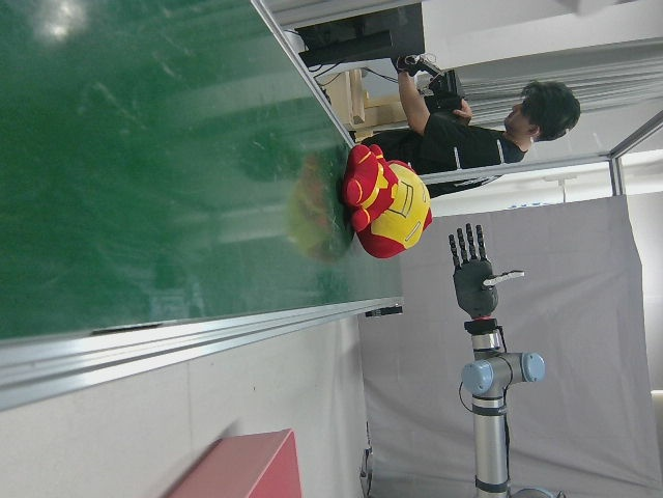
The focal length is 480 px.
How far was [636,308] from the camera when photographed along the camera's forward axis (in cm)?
153.1

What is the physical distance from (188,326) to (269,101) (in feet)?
0.73

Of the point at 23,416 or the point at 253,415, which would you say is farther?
the point at 253,415

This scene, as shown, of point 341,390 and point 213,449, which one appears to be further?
point 341,390

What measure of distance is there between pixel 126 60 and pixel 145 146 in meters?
0.04

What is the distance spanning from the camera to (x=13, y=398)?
14.6cm

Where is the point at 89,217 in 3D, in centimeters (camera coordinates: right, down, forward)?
(-9.1, -1.2, 17.8)

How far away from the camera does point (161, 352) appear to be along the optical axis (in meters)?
0.22

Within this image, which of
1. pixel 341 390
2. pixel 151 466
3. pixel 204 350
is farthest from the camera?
pixel 341 390

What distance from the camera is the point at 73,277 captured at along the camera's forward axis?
16.8 centimetres

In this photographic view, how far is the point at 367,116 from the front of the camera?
218.6 cm

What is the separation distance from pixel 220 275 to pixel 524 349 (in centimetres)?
154.3

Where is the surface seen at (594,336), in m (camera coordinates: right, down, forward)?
(0.851, 0.285, 1.556)

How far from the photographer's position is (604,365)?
1.54 meters

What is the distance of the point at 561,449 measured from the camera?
1566 mm

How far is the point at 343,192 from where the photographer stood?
0.66m

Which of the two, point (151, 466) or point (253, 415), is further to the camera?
point (253, 415)

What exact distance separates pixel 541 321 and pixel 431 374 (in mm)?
414

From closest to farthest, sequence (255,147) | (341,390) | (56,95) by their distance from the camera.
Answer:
(56,95) → (255,147) → (341,390)

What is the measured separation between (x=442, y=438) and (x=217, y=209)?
162.2 centimetres

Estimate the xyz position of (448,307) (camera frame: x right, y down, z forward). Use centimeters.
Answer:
(40.6, 20.6, 168.9)

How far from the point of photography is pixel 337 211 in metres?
0.62

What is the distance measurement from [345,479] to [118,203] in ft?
4.39
